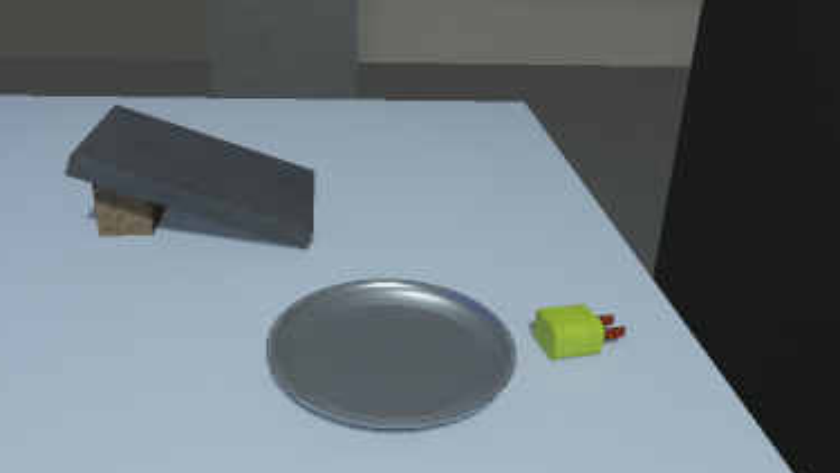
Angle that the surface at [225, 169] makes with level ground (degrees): 20
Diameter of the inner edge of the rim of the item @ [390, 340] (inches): 5
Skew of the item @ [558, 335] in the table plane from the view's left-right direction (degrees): 16
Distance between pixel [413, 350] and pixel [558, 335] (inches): 3
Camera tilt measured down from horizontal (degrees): 26
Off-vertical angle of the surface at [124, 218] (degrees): 0
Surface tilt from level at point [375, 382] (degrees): 0
